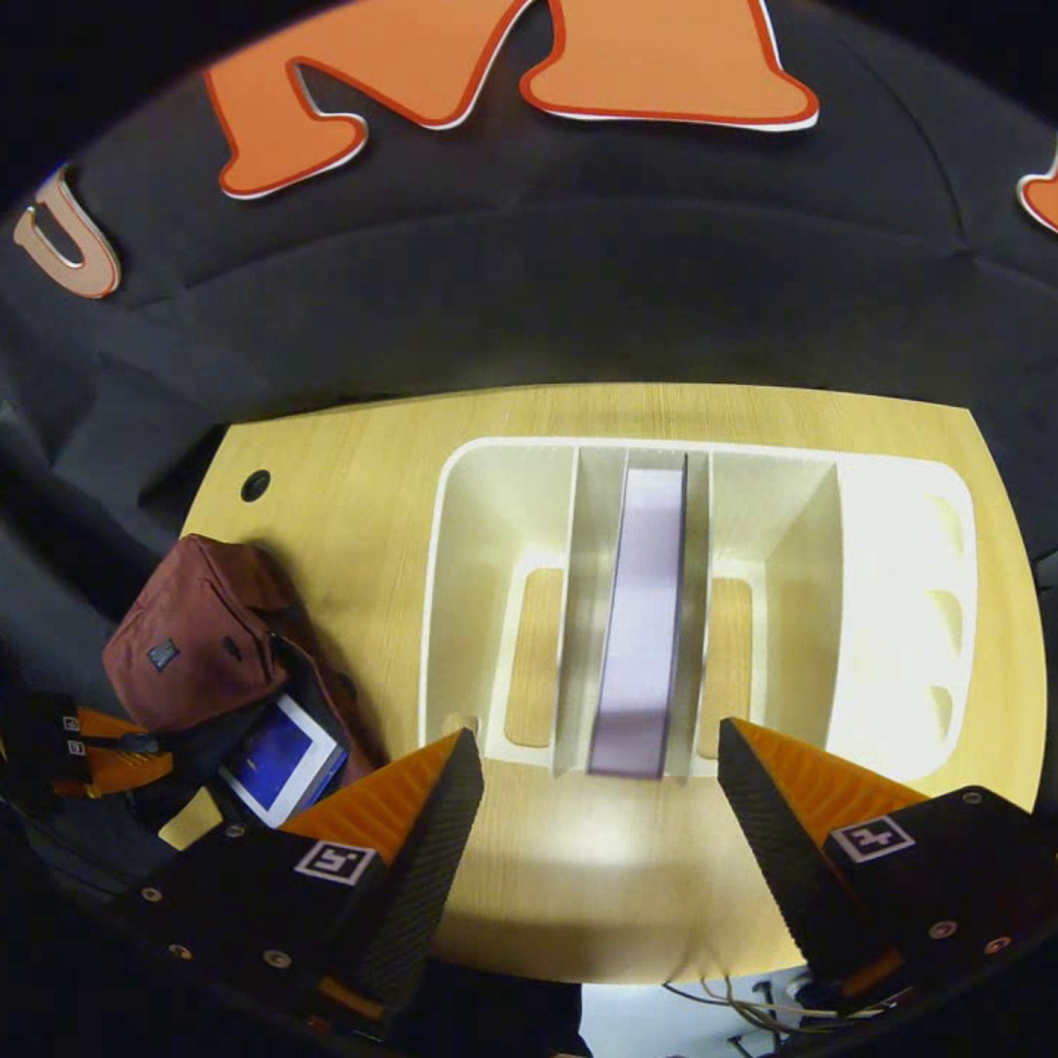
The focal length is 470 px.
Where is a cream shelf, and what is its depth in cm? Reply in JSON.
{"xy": [895, 588], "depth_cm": 23.2}
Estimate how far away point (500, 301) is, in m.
0.329
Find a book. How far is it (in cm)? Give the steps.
Pixel: (642, 617)
Edge pixels: (608, 618), (679, 626)
Size in the image = sqrt((679 - 608)^2 + (626 - 618)^2) = 71 px
Actual size: about 2.8 cm
Distance from the camera = focal length * actual size / size in the image = 470 * 2.8 / 71 = 18.5 cm
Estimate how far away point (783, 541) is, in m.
0.359
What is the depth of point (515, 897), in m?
0.312
